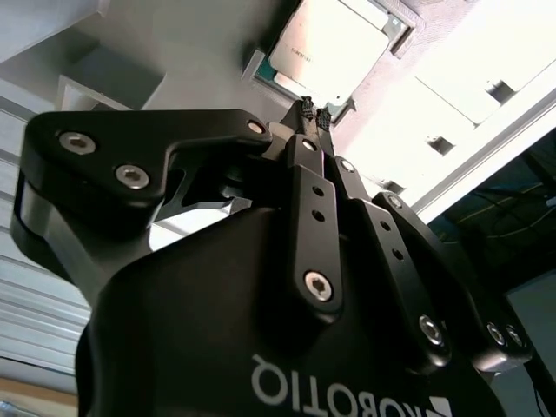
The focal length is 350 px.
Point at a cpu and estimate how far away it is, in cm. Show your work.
Pixel: (335, 48)
Edges: (289, 22), (369, 71)
Apparent span = sqrt((369 - 289)**2 + (71 - 22)**2) = 94 px
Physical span ~ 4.4 cm
Depth = focal length * physical span / apparent span = 350 * 4.4 / 94 = 16.4 cm
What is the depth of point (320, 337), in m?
0.072
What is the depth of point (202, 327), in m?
0.062
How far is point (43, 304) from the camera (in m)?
0.337
